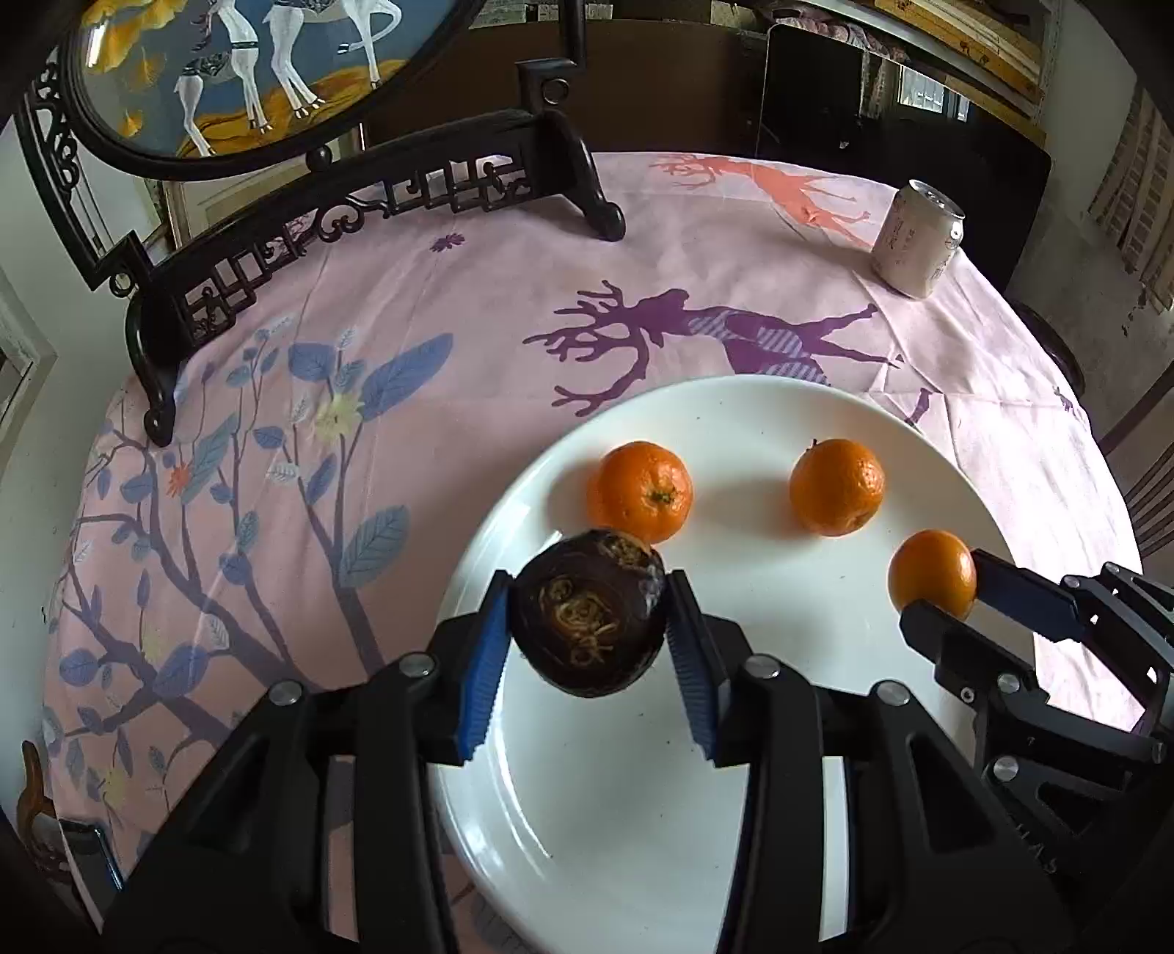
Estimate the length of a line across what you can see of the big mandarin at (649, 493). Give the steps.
True size ≈ 3.7 cm
Edges: (593, 473), (689, 507)
Size in the image = sqrt((689 - 593)^2 + (507 - 473)^2) = 102 px
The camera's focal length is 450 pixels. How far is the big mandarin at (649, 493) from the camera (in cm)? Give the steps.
Depth = focal length * true size / size in the image = 450 * 3.7 / 102 = 16.3 cm
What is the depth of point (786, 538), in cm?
17.7
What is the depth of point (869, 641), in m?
0.153
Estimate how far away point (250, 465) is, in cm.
20.5
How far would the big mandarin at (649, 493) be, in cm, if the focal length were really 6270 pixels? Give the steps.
Depth = focal length * true size / size in the image = 6270 * 3.7 / 102 = 227.4 cm
